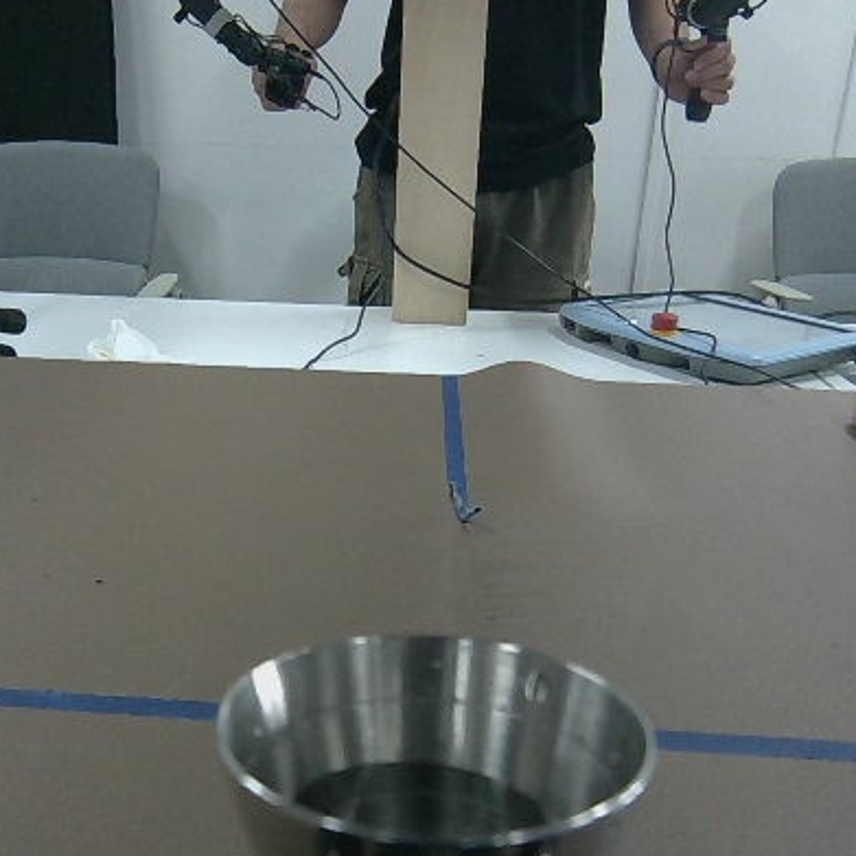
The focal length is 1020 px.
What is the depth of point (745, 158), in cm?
237.2
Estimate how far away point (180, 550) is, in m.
0.433
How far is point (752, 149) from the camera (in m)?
2.365
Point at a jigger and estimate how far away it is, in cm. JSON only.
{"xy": [434, 784], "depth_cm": 22.3}
